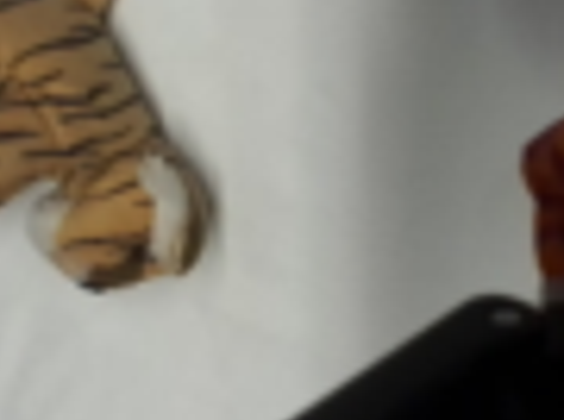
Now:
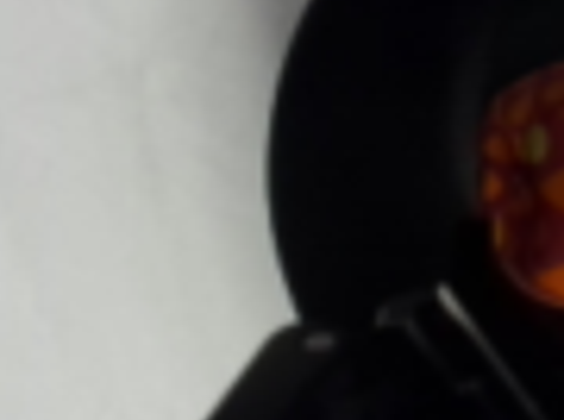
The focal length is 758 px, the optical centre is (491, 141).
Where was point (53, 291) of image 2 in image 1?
out of view
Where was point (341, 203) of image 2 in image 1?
out of view
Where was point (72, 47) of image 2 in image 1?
out of view
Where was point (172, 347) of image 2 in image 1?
out of view
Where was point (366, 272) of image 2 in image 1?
out of view
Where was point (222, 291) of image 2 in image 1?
out of view
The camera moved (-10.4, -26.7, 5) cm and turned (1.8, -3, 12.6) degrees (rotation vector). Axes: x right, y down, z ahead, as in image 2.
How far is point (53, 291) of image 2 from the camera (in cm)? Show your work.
Same point in image 1: out of view, so can't triangulate
Depth by eye ≈ 23.4 cm
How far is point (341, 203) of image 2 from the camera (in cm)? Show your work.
Same point in image 1: out of view, so can't triangulate
Depth by eye ≈ 19.6 cm
